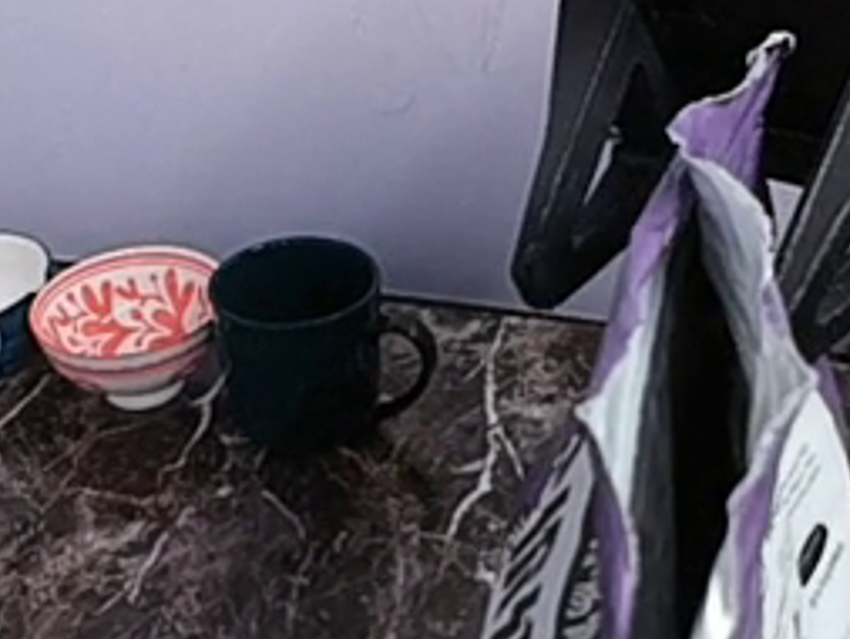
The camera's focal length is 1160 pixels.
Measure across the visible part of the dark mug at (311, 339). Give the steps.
Real size ≈ 11.3 cm
Endpoints: (297, 238), (326, 445)
Size in the image = √((326 − 297)² + (445 − 238)²) = 209 px
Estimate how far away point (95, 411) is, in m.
0.613
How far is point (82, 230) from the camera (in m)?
0.803
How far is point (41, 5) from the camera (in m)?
0.692
